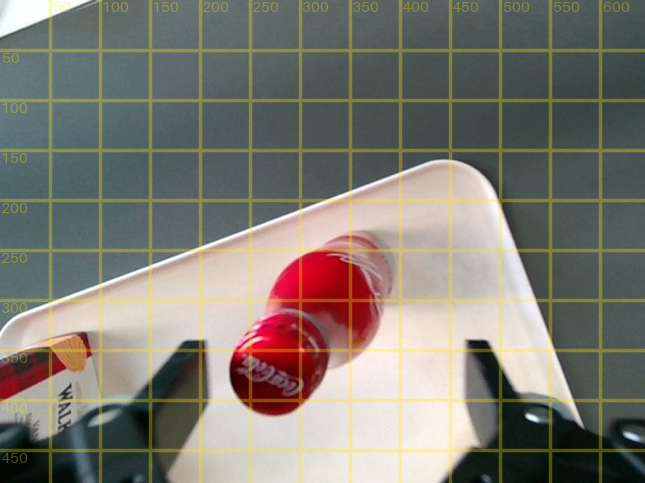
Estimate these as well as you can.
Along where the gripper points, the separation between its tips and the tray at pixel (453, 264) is 156 millimetres.
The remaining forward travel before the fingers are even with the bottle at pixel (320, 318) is 13 millimetres.
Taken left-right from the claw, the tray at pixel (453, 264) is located 70 millimetres right.
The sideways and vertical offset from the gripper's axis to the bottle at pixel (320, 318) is 5 millimetres left and 6 millimetres up.
